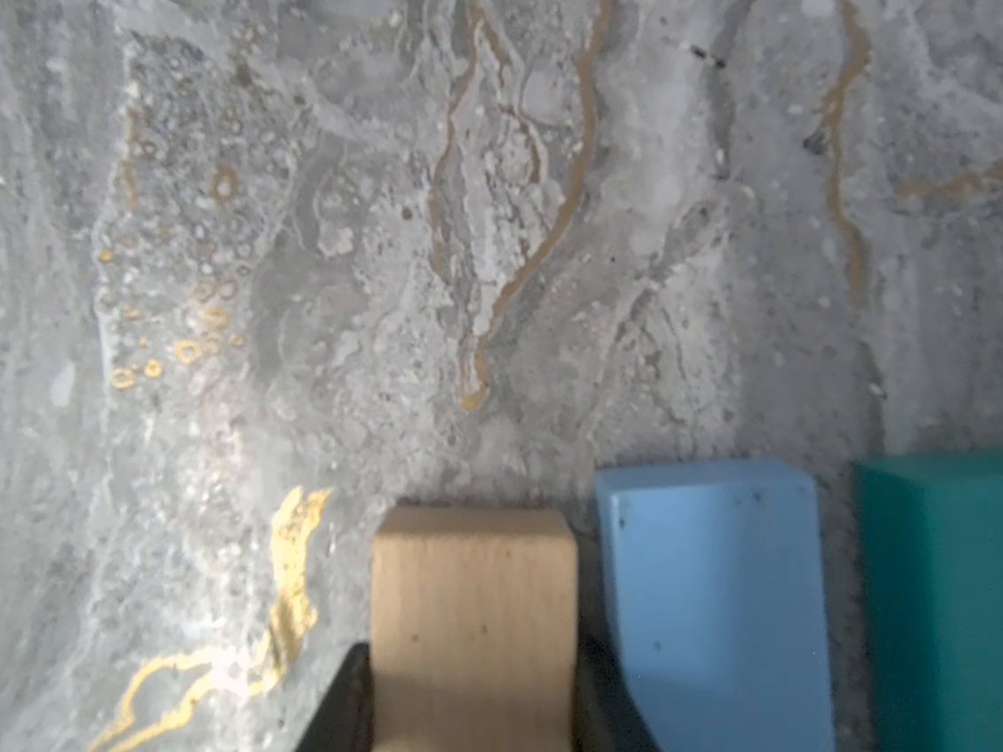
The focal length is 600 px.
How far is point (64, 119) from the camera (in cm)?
9.5
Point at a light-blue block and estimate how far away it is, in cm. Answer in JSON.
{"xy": [715, 626], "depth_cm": 8.1}
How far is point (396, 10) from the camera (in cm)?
9.5
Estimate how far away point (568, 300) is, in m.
0.095
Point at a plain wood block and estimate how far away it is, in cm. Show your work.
Location: (470, 581)
Edge pixels: (373, 693), (574, 695)
Span in the image = sqrt((574 - 373)**2 + (695 - 693)**2) = 201 px
Actual span ~ 2.7 cm
Distance from the camera = focal length * actual span / span in the image = 600 * 2.7 / 201 = 8.1 cm
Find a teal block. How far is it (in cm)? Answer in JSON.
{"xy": [990, 645], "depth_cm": 8.0}
